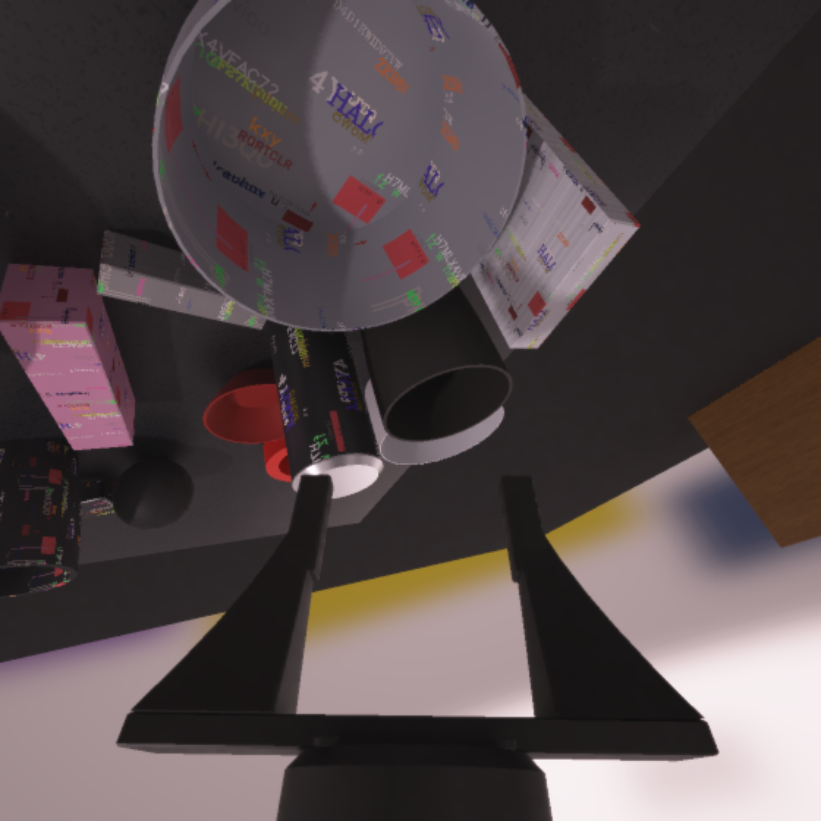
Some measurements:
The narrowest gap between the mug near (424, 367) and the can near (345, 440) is 0.006 metres.
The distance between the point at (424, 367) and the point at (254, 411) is 0.209 metres.
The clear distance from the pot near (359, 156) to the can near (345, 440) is 0.033 metres.
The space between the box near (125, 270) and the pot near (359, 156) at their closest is 0.034 metres.
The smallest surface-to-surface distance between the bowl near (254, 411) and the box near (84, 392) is 0.047 metres.
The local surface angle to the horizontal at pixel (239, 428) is 59°.
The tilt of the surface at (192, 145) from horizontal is 75°.
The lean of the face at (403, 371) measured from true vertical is 0°.
